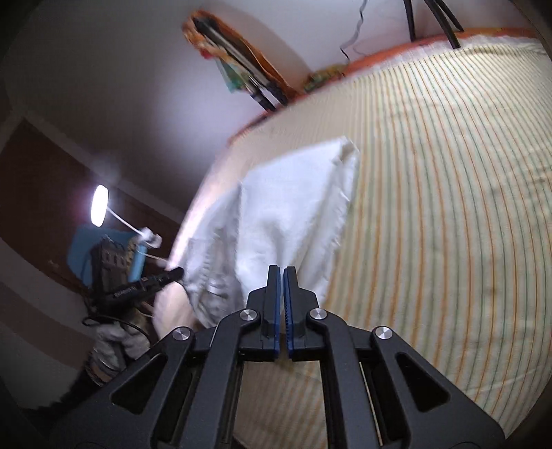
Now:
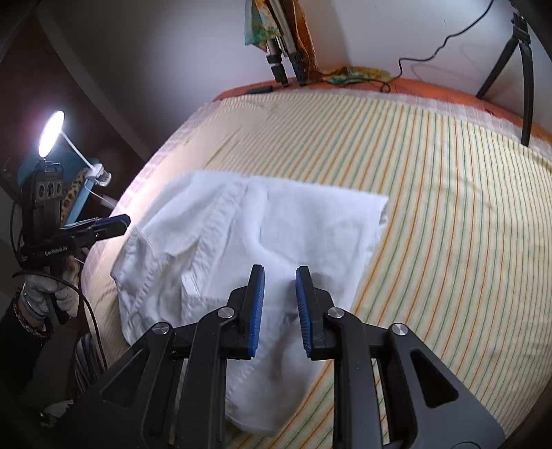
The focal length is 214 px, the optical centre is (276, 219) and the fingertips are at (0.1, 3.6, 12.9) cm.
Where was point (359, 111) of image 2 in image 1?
[328, 101]
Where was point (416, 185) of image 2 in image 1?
[375, 124]
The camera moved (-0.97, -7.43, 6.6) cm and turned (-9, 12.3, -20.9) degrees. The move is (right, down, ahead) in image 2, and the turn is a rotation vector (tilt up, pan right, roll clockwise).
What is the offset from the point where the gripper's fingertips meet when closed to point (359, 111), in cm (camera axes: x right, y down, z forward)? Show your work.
In image 1: (328, 101)
Lens distortion: significant, but it mostly cancels in the depth
With the camera's turn undone = (328, 101) rotated by (9, -12.3, 20.9) degrees = (331, 81)
Disparity in y = 81 - 111 = -30 px
Pixels from centre = 81 - 219 = -138 px
Depth = (focal length · move down - pixels from centre · move ahead) / disparity = (214 · (-7.43) - (-138) · 6.6) / (-30) = (-1590.02 - (-910.8)) / (-30) = -679.22 / (-30) = 22.6 cm
Right of the camera ≈ 10.3 cm
Down from the camera ≈ -13.3 cm
From the fingertips = (right, down, depth) - fingertips = (10.3, -13.3, 22.6) - (0.1, 3.6, 12.9) = (10.2, -16.9, 9.7) cm
Between the fingers? no
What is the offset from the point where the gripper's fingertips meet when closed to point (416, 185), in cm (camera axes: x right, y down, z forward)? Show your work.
In image 1: (375, 124)
Lens distortion: too large to triangulate
Depth by eye ≈ 14.7 cm
Right of the camera ≈ 11.5 cm
Down from the camera ≈ -2.8 cm
From the fingertips = (right, down, depth) - fingertips = (11.5, -2.8, 14.7) - (0.1, 3.6, 12.9) = (11.4, -6.4, 1.8) cm
Between the fingers? no
